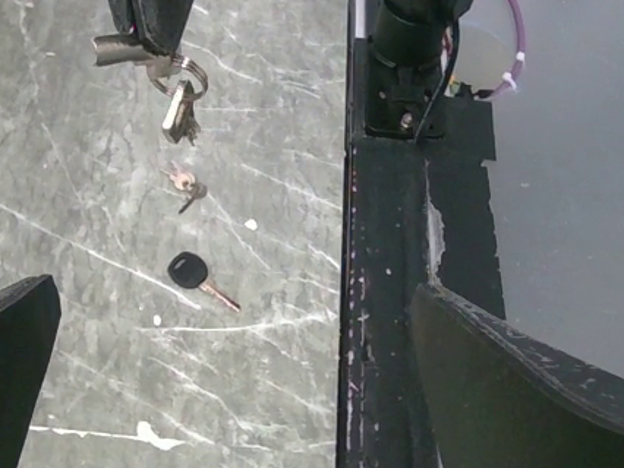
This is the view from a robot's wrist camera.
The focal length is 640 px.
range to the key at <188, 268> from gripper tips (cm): 34
